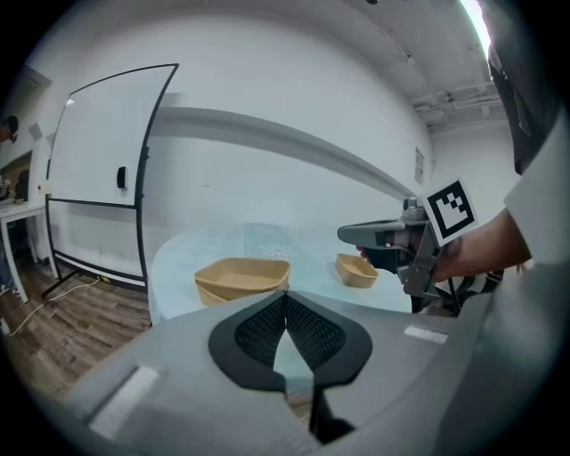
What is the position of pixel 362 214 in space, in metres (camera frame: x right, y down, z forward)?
(0.866, -0.131, 1.385)

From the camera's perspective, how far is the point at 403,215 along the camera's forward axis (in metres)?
0.167

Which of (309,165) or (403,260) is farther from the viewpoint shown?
(309,165)

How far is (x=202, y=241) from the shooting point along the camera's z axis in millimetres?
499

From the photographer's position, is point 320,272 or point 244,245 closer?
point 320,272

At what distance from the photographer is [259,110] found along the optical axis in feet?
2.421

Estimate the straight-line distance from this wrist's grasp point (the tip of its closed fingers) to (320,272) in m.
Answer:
0.348

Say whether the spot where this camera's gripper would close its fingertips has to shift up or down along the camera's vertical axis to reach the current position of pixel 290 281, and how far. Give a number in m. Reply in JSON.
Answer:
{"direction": "down", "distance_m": 0.099}

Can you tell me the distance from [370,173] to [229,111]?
1472 mm

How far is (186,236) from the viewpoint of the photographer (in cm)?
51.8

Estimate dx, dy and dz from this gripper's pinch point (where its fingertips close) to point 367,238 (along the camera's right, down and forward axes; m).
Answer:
(0.109, -0.036, 0.062)

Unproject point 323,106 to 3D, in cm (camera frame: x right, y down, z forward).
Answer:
(31.7, -97.9, 86.1)

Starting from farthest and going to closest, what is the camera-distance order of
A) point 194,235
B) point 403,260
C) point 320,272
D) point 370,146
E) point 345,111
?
point 370,146
point 345,111
point 194,235
point 320,272
point 403,260

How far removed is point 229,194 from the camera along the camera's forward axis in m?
0.946

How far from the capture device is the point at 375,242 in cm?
16.3

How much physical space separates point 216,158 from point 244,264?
0.899 m

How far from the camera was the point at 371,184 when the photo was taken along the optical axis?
135.6 centimetres

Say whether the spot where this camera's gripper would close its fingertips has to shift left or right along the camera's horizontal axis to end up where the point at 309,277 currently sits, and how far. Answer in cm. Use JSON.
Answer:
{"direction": "right", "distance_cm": 6.6}

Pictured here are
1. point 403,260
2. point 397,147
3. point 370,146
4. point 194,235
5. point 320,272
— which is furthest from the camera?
point 397,147

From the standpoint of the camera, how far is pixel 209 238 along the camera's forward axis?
1.831ft

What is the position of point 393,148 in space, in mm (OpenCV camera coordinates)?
(1284, -921, 1203)

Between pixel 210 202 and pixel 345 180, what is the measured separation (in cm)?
121.8

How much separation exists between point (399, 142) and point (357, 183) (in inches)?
36.80

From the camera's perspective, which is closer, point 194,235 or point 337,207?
point 194,235

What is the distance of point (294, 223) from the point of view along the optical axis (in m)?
1.156

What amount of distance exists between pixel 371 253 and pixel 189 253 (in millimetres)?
497

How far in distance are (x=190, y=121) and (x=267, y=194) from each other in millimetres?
837
